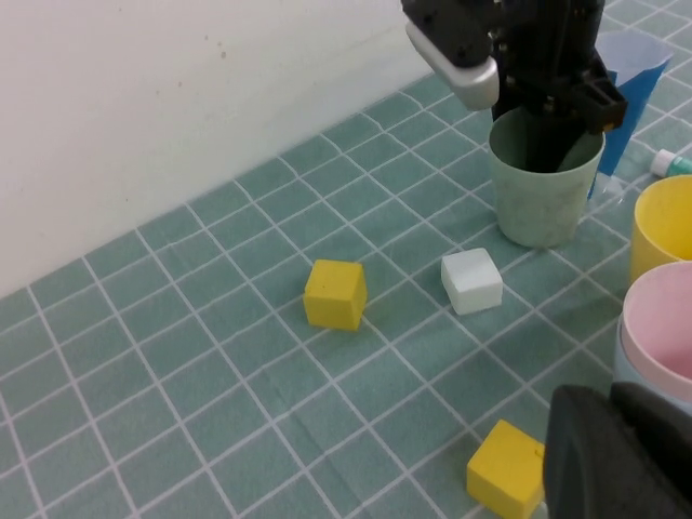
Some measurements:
To grasp the white cube @ x=471, y=280, the gripper must open about 0.038 metres.
Relative to the camera, the yellow cube @ x=335, y=297 sits at a depth of 0.456 metres.
